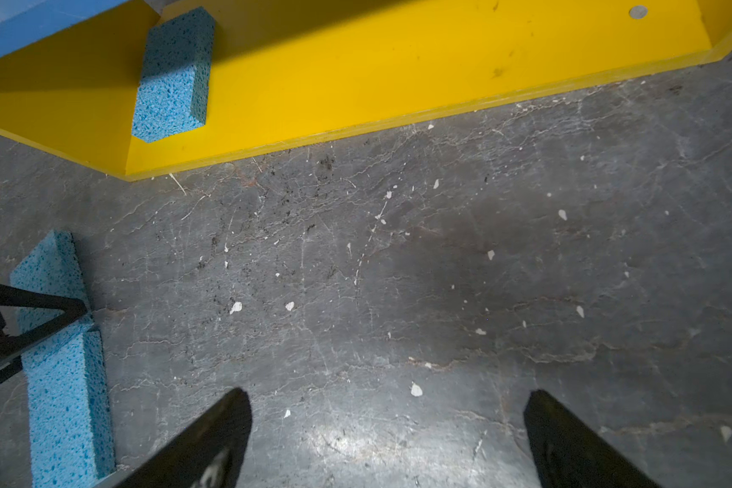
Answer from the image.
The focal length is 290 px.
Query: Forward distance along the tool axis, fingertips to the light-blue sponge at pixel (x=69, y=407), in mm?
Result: Approximately 99 millimetres
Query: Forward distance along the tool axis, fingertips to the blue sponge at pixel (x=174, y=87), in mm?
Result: Approximately 241 millimetres
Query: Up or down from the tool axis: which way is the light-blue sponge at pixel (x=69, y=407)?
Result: Down
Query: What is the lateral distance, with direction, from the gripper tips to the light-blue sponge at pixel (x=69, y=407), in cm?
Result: Left: 28.8 centimetres
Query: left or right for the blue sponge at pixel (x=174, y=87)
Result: Left
